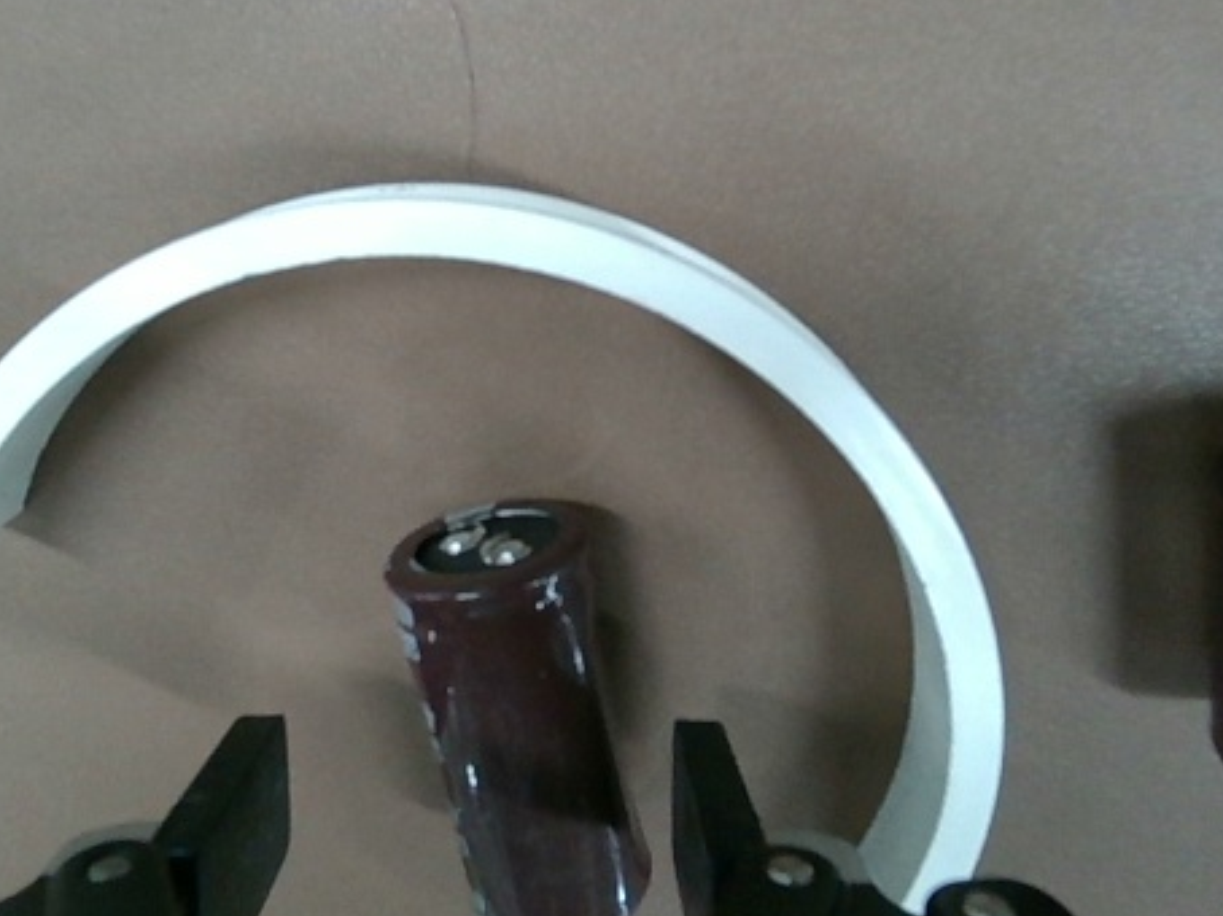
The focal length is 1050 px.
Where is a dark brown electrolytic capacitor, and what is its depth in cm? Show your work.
Location: (521, 726)
Edge pixels: (432, 740), (608, 714)
Apparent span = √((608 − 432)² + (740 − 714)²) = 178 px
Physical span ≈ 2.6 cm
Distance = focal length × physical span ÷ apparent span = 1050 × 2.6 ÷ 178 = 15.3 cm
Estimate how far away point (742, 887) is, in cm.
11.1
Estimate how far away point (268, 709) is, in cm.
18.0
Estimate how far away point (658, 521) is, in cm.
16.3
